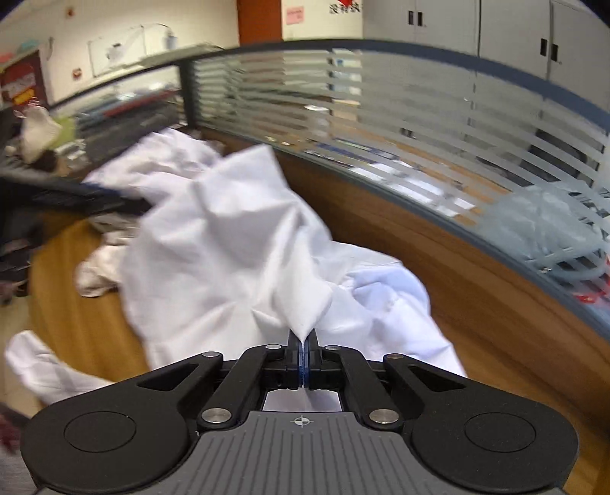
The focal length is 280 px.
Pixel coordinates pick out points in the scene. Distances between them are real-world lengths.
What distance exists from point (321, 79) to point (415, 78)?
16.0 cm

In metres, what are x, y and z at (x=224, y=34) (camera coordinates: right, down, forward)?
(-1.027, -3.098, 2.817)

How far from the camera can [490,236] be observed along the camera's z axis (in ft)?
0.999

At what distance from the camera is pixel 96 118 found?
572 millimetres

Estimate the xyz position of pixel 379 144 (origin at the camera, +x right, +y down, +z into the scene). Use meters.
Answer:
(0.108, -0.170, 0.367)

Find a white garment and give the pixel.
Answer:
(213, 243)

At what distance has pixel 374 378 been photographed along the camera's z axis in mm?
74

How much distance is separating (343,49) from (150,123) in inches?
25.07

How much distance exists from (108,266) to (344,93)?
50.5cm

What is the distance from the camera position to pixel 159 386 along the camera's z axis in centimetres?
6.8

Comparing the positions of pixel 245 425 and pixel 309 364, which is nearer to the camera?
pixel 245 425

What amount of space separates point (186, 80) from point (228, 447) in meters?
0.885

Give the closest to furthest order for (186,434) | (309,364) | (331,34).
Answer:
(186,434) → (309,364) → (331,34)

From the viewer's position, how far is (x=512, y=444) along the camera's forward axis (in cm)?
4.0

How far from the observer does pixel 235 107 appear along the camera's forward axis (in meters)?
0.589

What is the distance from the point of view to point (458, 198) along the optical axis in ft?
1.040

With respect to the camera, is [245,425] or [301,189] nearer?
[245,425]

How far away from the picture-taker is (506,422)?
0.047 meters

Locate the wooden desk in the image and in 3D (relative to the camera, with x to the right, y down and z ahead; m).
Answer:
[439, 266], at (0.194, 0.001, 0.374)
